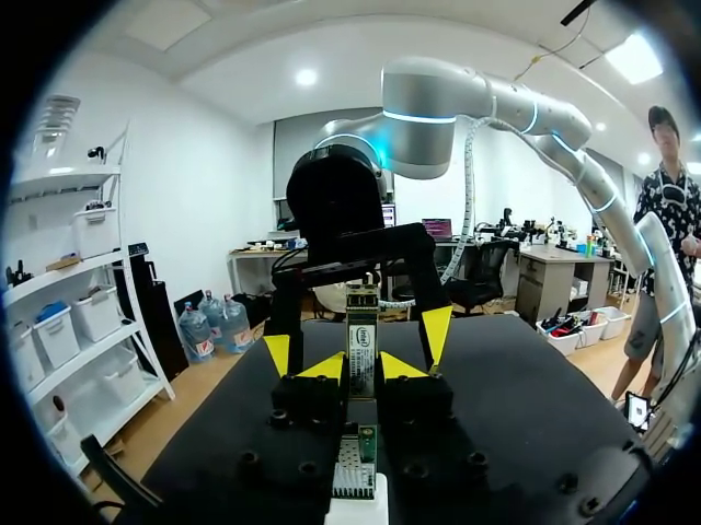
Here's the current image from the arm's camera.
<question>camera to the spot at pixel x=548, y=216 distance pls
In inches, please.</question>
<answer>91.5</answer>
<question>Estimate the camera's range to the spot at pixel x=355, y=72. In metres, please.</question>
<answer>1.689</answer>
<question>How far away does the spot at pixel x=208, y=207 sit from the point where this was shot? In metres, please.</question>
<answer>2.067</answer>
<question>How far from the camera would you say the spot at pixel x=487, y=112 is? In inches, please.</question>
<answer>8.8</answer>
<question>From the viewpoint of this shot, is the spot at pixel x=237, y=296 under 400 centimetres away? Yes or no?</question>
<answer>yes</answer>
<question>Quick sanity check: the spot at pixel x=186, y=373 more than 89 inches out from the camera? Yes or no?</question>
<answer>no</answer>
